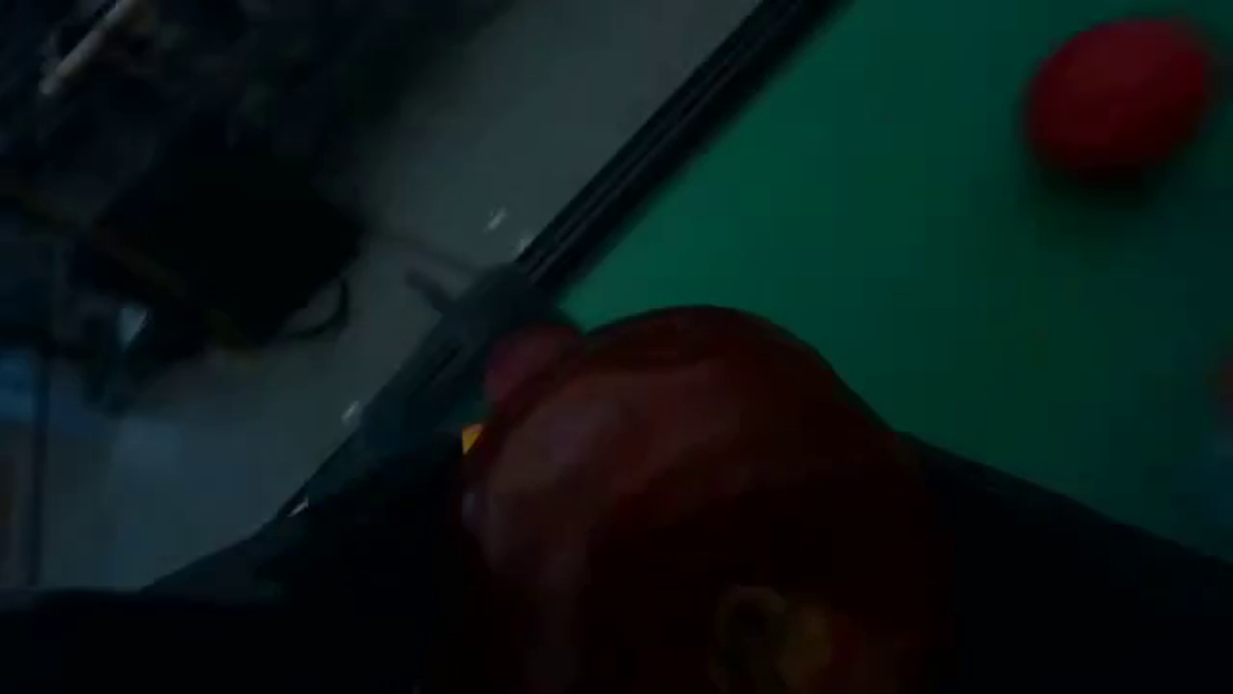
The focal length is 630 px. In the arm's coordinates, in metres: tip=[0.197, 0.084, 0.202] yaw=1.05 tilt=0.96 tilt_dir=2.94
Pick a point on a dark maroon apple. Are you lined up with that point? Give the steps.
Dark maroon apple: pixel (694, 502)
Going straight down, the gripper lands at: (678, 461)
Gap right in the picture ~ 0.012 m
Gap up in the picture ~ -0.017 m
Picture right, in the arm's axes = (cos(yaw), sin(yaw)) = (cos(1.05), sin(1.05)) = (0.498, 0.867)
Picture up, in the arm's axes = (-sin(yaw), cos(yaw)) = (-0.867, 0.498)
Move = gap right * picture right + gap up * picture up = 0.012 * (0.498, 0.867) + (-0.017) * (-0.867, 0.498) = (0.021, 0.002) m
Goal = tip + move = (0.197, 0.084) + (0.021, 0.002) = (0.218, 0.086) m
Length of the move = sqrt(0.021**2 + 0.002**2) = 0.021 m
Lined up (within 0.02 m)? 0.021 >= 0.02, so no
